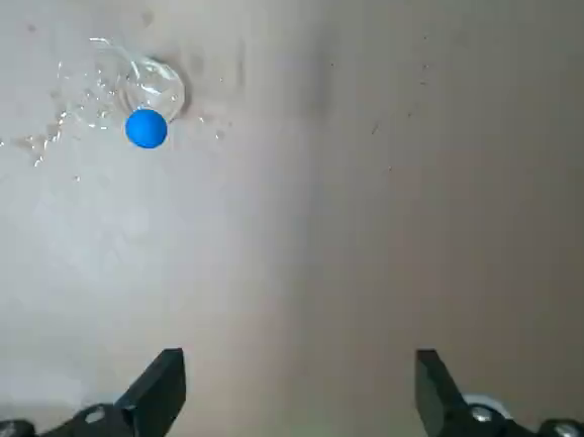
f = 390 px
**Across and up/down, how far is the blue bulb from where the TCP is pointing? Answer in inches. Number only. Count right and down as positive.**
-5.7, -4.2

